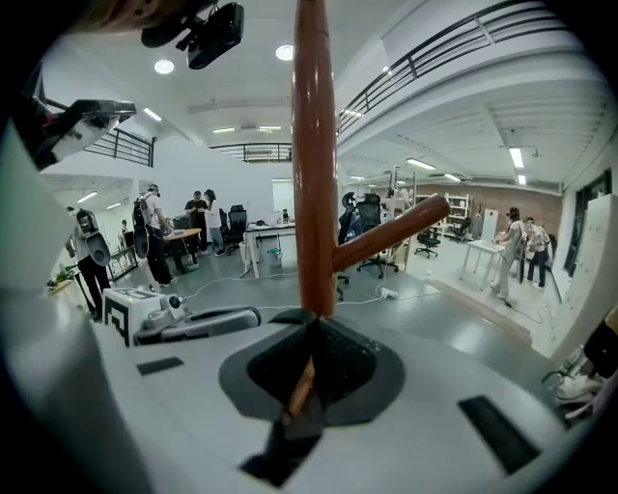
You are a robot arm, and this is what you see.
**Question:** From the viewpoint of this shot, is the spot at column 394, row 233 under 0.2 meters away?
A. No
B. Yes
**Answer:** B

**Question:** I need the actual distance from the pole at pixel column 314, row 163 to the spot at column 243, row 274, not the on-screen one.
A. 2.5 meters
B. 11.9 meters
C. 5.4 meters
D. 26.2 meters
**Answer:** A

**Question:** The spot at column 346, row 121: how much farther than the slanted peg at pixel column 386, row 237?
A. 3.0 meters
B. 1.8 meters
**Answer:** A

**Question:** Please determine whether the spot at column 273, row 225 is closer to the camera than the pole at pixel column 314, row 163.
A. No
B. Yes
**Answer:** A

**Question:** checking depth order, the spot at column 427, row 260 or the spot at column 437, row 275 nearer the camera?
A. the spot at column 427, row 260
B. the spot at column 437, row 275
**Answer:** B

**Question:** Is the spot at column 423, row 224 in excess of 0.16 meters from the lens?
A. Yes
B. No
**Answer:** B

**Question:** Give the depth of the spot at column 243, row 274 relative to the camera.
A. 2.2 meters
B. 3.8 meters
C. 1.3 meters
**Answer:** A

